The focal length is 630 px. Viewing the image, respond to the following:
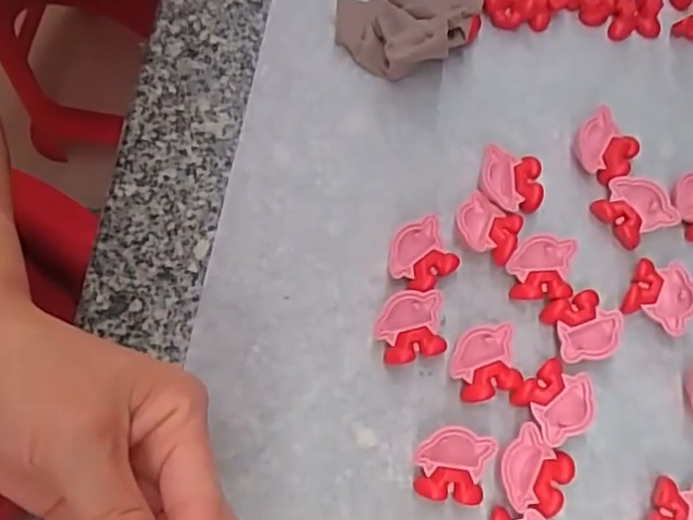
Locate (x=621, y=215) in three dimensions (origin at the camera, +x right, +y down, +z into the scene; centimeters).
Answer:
(14.7, -2.4, 34.1)

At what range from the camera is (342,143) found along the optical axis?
355 mm

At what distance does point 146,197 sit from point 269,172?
0.221 feet

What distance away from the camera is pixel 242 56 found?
364mm

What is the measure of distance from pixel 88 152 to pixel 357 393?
2.990 ft

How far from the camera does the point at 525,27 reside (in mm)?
382

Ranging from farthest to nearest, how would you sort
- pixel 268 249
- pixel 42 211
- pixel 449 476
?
pixel 42 211
pixel 268 249
pixel 449 476

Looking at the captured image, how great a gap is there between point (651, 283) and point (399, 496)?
167 mm

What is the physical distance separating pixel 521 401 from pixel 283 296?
5.07 inches

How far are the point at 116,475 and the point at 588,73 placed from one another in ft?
1.118

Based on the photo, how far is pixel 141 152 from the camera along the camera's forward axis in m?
0.343

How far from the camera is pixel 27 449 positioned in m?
0.183

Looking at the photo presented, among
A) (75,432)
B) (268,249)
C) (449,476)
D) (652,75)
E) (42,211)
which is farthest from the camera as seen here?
(42,211)

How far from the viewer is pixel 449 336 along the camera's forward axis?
0.332 m

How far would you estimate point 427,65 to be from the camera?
36.8cm

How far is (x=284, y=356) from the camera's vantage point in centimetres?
31.9

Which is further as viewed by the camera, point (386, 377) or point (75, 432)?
point (386, 377)

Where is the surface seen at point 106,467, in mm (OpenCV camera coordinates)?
(-71, 61, 185)

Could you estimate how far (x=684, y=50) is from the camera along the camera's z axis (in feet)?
1.284

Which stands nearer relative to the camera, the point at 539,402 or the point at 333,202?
the point at 539,402

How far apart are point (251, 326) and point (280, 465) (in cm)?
6.9

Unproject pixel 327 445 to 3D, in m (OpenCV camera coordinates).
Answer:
(-0.010, 0.090, 0.309)

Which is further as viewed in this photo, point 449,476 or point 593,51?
point 593,51
